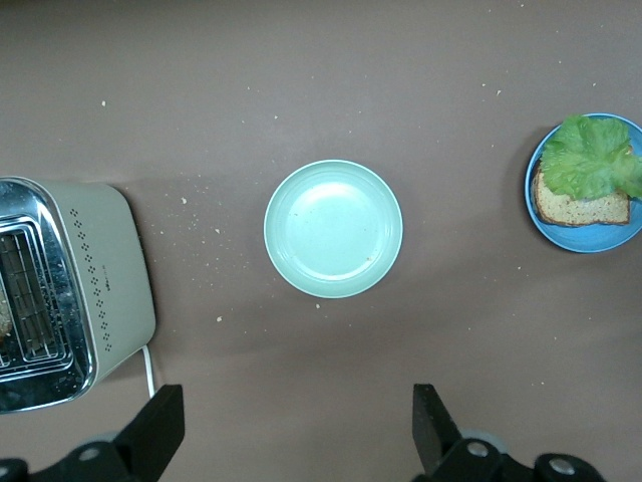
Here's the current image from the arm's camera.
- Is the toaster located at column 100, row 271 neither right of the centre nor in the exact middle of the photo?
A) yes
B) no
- A
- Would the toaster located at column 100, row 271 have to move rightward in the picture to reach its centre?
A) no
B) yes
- B
